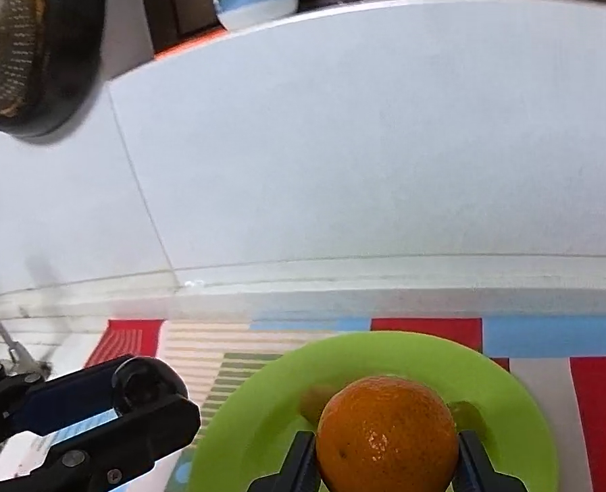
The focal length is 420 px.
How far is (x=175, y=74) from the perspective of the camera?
28.2 cm

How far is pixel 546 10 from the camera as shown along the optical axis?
189 millimetres

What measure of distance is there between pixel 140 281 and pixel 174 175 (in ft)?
0.432

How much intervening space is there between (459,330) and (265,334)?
6.21 inches

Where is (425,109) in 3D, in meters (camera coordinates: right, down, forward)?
(0.073, -0.090, 0.248)

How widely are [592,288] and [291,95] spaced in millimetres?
255

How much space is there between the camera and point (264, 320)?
1.156 ft

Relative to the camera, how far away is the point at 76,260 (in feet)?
1.386

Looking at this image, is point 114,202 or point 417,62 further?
point 114,202

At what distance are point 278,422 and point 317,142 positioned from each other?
19.0 centimetres

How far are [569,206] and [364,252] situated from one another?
15.6cm

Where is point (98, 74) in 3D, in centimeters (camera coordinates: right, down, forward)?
(-17.4, -14.8, 29.8)

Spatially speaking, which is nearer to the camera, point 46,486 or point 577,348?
point 46,486

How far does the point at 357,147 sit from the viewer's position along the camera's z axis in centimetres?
27.6

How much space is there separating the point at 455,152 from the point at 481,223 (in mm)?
56

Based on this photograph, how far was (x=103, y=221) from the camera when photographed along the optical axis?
380 millimetres

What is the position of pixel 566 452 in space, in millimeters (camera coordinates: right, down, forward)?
(155, 119, 188)

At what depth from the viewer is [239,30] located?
26.3 cm

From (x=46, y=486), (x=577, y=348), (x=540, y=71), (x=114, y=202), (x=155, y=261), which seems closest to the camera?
(x=46, y=486)

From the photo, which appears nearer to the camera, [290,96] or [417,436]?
[417,436]

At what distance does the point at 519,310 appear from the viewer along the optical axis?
278 mm

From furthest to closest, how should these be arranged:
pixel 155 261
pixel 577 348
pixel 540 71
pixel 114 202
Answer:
pixel 155 261 > pixel 114 202 > pixel 577 348 > pixel 540 71

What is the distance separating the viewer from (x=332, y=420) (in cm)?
10.0
